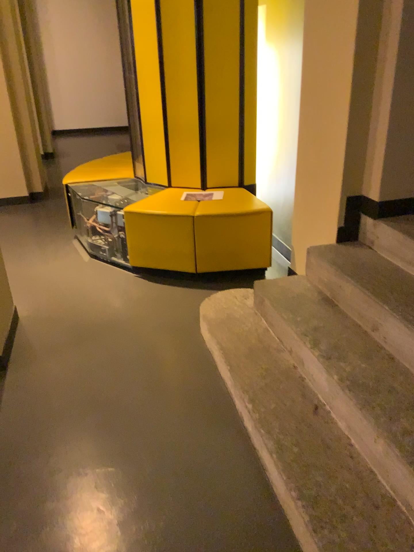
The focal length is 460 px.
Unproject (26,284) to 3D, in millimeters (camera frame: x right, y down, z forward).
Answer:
(-1248, 101, 3172)

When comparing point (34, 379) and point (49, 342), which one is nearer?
point (34, 379)

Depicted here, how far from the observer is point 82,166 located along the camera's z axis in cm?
414

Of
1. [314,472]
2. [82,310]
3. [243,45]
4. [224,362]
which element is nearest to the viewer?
[314,472]

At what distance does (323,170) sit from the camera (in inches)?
100

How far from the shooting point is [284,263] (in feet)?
11.2

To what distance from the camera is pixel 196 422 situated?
6.30 feet

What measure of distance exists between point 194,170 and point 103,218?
0.77 metres

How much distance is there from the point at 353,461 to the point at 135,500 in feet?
2.49

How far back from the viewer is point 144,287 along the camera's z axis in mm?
3123

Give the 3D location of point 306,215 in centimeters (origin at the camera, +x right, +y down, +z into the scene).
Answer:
(60, -32, 273)

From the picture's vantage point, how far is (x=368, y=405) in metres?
1.55

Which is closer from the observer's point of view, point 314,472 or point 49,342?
point 314,472

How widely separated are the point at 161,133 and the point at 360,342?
2276 mm

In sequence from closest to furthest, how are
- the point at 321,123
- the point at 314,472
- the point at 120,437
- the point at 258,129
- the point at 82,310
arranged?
the point at 314,472, the point at 120,437, the point at 321,123, the point at 82,310, the point at 258,129

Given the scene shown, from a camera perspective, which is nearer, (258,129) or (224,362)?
(224,362)

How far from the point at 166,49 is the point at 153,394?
2369 millimetres

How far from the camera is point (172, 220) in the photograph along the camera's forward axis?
9.87 feet

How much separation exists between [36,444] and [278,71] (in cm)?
268

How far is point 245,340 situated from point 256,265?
1.00m

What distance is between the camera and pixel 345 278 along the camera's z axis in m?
2.12

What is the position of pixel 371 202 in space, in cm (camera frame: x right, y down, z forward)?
(83, -34, 231)

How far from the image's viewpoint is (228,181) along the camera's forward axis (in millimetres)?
3477
